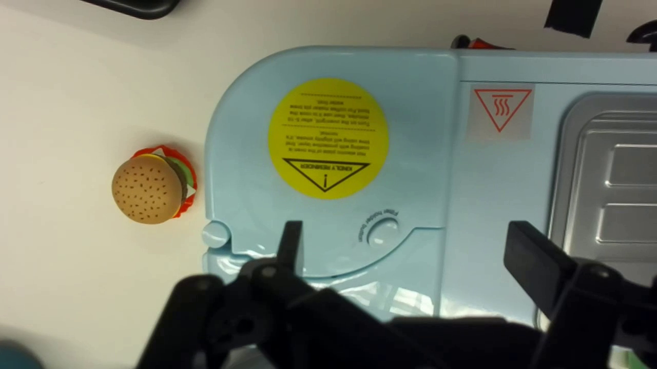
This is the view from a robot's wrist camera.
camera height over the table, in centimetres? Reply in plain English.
The camera is at 41.4 centimetres.
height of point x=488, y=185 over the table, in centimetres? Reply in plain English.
It's 20.6 centimetres up.
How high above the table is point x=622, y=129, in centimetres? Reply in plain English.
It's 20.3 centimetres up.
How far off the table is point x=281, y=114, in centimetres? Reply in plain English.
Its height is 20.9 centimetres.
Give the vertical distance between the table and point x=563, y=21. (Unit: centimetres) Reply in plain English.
It's 0.0 centimetres up.
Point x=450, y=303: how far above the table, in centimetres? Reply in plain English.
Its height is 20.8 centimetres.
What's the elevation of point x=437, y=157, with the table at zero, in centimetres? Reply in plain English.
It's 21.0 centimetres up.
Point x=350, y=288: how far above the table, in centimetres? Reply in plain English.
It's 20.9 centimetres up.
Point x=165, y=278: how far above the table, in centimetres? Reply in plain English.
It's 0.0 centimetres up.
